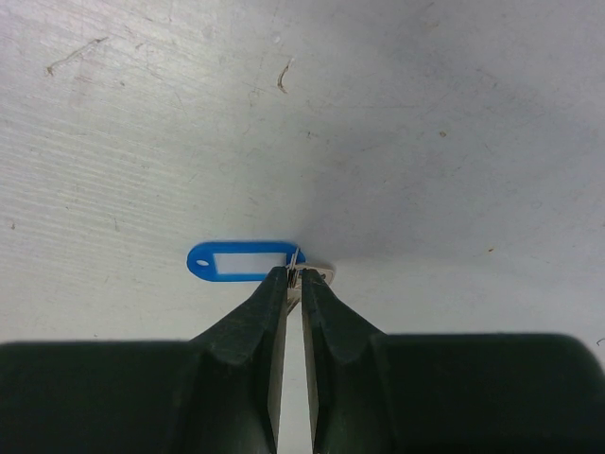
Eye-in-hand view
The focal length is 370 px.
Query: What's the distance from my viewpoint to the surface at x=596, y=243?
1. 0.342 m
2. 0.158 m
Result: 2
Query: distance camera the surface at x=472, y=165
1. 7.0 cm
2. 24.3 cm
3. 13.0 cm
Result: 3
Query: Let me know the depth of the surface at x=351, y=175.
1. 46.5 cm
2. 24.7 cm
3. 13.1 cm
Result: 3
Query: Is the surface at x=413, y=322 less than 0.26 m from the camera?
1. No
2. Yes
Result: 2
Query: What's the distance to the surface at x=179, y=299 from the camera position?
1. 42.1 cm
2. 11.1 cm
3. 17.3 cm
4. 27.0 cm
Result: 3
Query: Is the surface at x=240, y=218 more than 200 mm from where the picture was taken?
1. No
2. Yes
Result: 1
